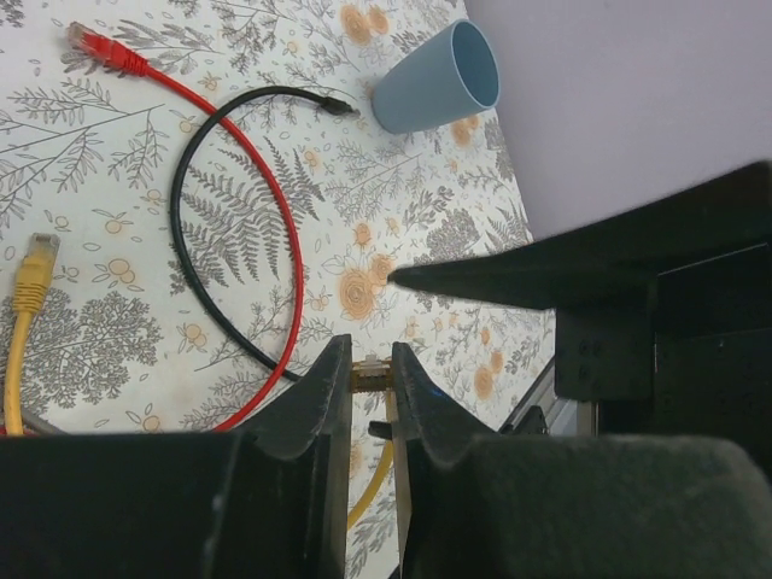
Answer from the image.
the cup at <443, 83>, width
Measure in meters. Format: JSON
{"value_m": 0.068}
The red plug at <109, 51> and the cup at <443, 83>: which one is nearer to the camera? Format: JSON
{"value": "red plug"}
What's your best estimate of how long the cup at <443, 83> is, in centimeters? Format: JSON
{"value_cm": 11.8}
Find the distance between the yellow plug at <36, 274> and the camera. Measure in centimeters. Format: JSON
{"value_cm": 24.1}
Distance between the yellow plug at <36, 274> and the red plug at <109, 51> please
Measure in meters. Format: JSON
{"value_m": 0.139}
